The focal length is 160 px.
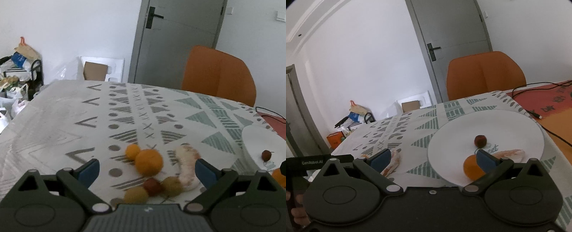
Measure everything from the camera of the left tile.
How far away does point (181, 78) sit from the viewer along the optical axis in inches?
67.77

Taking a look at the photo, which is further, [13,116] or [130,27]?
[130,27]

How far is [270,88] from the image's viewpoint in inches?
33.52

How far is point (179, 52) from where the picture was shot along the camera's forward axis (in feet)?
5.16

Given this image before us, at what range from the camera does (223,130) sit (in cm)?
34.8

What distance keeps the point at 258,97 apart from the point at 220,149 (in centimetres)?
101.3

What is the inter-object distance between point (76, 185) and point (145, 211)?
0.04 m

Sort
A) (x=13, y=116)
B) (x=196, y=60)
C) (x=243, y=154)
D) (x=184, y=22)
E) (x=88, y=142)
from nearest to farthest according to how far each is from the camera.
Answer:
(x=88, y=142) < (x=243, y=154) < (x=196, y=60) < (x=13, y=116) < (x=184, y=22)

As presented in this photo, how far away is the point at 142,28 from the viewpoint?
1.41 metres

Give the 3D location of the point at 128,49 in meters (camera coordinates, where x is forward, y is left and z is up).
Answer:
(1.529, 0.146, 0.670)

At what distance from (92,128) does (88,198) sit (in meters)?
0.22

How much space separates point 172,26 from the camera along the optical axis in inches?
56.05

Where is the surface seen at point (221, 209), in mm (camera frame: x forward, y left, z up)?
(52, -32, -38)

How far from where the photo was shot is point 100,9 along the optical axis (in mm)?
1269

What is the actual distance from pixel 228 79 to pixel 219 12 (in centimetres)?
115.8

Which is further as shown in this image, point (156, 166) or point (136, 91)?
point (136, 91)

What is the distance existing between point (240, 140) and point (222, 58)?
1.975 ft

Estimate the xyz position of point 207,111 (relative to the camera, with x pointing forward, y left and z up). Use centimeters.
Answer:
(41.0, -17.3, 1.4)

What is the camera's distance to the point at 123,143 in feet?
0.85

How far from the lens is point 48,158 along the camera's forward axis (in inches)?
7.86

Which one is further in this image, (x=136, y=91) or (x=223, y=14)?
(x=223, y=14)

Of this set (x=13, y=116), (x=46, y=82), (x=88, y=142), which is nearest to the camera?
(x=88, y=142)

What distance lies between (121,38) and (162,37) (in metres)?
0.41
